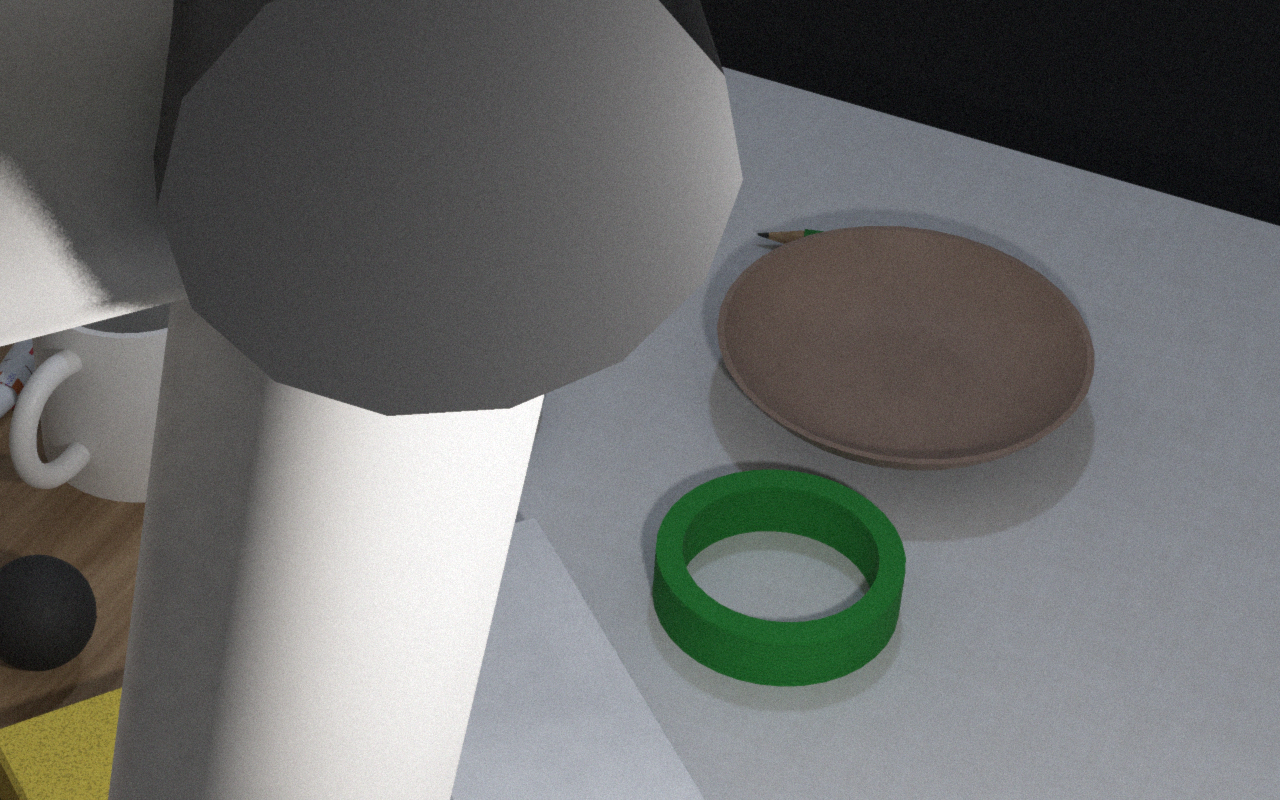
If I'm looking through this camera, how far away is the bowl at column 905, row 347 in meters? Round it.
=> 1.3 m.
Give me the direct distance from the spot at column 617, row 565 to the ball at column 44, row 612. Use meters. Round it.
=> 0.2 m.
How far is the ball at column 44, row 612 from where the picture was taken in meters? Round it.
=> 1.1 m.
